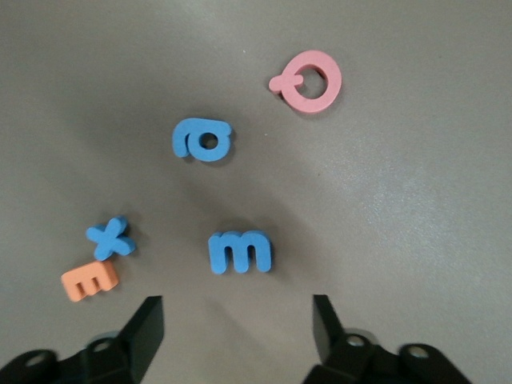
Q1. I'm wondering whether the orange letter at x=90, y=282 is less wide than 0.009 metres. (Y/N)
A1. N

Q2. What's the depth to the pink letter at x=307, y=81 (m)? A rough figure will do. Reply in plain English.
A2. I'd say 0.17 metres.

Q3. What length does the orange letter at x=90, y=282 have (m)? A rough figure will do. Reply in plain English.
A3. About 0.03 metres, I think.

